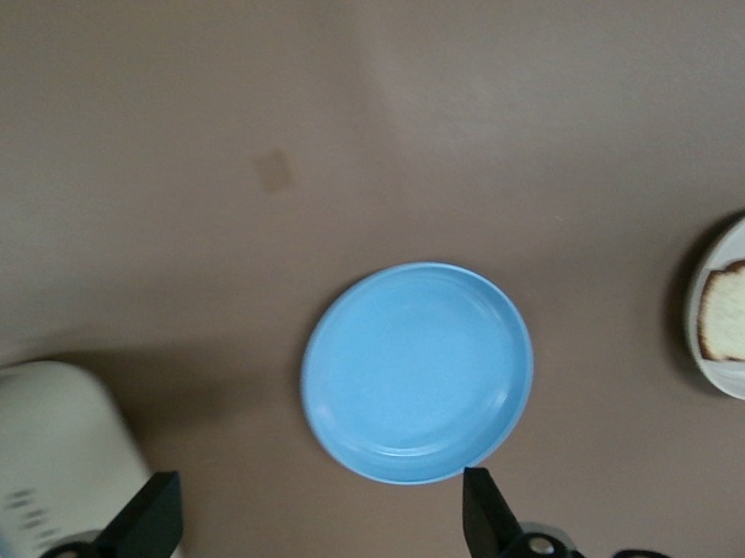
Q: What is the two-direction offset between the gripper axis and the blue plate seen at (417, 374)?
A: Right 2.5 inches, down 1.0 inches.
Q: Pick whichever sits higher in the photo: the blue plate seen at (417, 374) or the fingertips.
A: The blue plate seen at (417, 374).
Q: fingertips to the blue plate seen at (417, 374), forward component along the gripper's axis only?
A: About 10.1 inches.
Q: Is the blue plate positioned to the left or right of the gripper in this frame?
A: right
